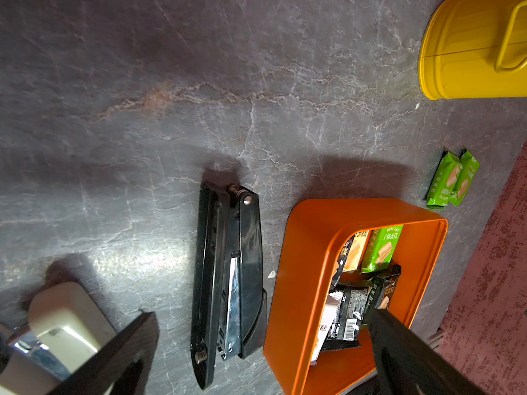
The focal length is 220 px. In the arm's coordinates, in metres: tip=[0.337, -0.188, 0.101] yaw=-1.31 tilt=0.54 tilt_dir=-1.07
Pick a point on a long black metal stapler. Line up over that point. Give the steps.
Long black metal stapler: pixel (230, 321)
Where the gripper would land: (219, 252)
Offset right in the picture ≈ 0.008 m
Offset up in the picture ≈ -0.067 m
Picture right, in the arm's axes = (cos(yaw), sin(yaw)) = (cos(-1.31), sin(-1.31)) = (0.258, -0.966)
Picture up, in the arm's axes = (-sin(yaw), cos(yaw)) = (0.966, 0.258)
Move = offset right × picture right + offset up × picture up = 0.008 × (0.258, -0.966) + (-0.067) × (0.966, 0.258) = (-0.063, -0.025) m
New position = tip + move = (0.337, -0.188) + (-0.063, -0.025) = (0.274, -0.213) m
Length of the move = √((-0.063)² + (-0.025)²) = 0.068 m
Lined up to begin with (within 0.02 m)? 0.068 ≥ 0.02, so no
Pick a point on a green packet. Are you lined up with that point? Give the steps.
Green packet: pixel (469, 162)
Where the gripper would land: (219, 252)
Offset right in the picture ≈ 0.402 m
Offset up in the picture ≈ 0.010 m
Picture right, in the arm's axes = (cos(yaw), sin(yaw)) = (cos(-1.31), sin(-1.31)) = (0.258, -0.966)
Picture up, in the arm's axes = (-sin(yaw), cos(yaw)) = (0.966, 0.258)
Move = offset right × picture right + offset up × picture up = 0.402 × (0.258, -0.966) + 0.010 × (0.966, 0.258) = (0.113, -0.386) m
New position = tip + move = (0.337, -0.188) + (0.113, -0.386) = (0.450, -0.574) m
Length of the move = √(0.113² + (-0.386)²) = 0.402 m
Lined up (within 0.02 m)? 0.402 ≥ 0.02, so no
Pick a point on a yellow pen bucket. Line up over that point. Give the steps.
Yellow pen bucket: pixel (502, 48)
Where the gripper would land: (219, 252)
Offset right in the picture ≈ 0.228 m
Offset up in the picture ≈ 0.122 m
Picture right, in the arm's axes = (cos(yaw), sin(yaw)) = (cos(-1.31), sin(-1.31)) = (0.258, -0.966)
Picture up, in the arm's axes = (-sin(yaw), cos(yaw)) = (0.966, 0.258)
Move = offset right × picture right + offset up × picture up = 0.228 × (0.258, -0.966) + 0.122 × (0.966, 0.258) = (0.177, -0.189) m
New position = tip + move = (0.337, -0.188) + (0.177, -0.189) = (0.514, -0.377) m
Length of the move = √(0.177² + (-0.189)²) = 0.259 m
Lined up to begin with (within 0.02 m)? 0.259 ≥ 0.02, so no
